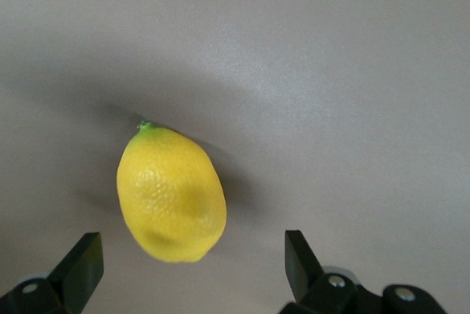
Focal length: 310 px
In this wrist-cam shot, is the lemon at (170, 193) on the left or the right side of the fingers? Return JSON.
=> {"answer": "left"}
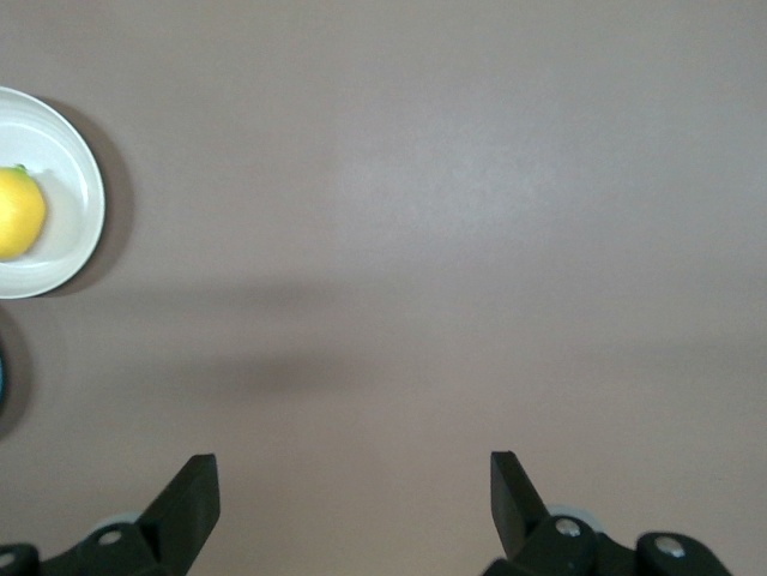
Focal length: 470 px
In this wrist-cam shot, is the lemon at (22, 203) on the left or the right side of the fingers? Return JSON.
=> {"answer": "left"}
